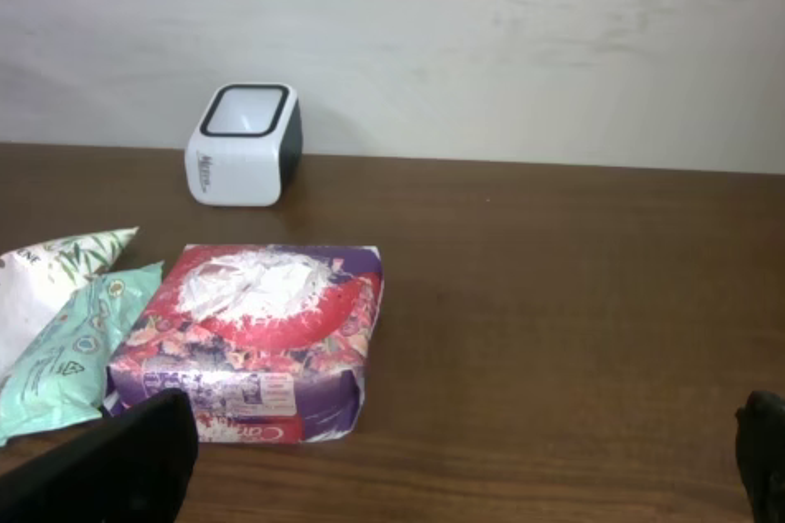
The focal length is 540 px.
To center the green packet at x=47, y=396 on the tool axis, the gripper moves 21.3 centimetres left and 12.3 centimetres down.
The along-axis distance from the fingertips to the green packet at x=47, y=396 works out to 13.8 centimetres.
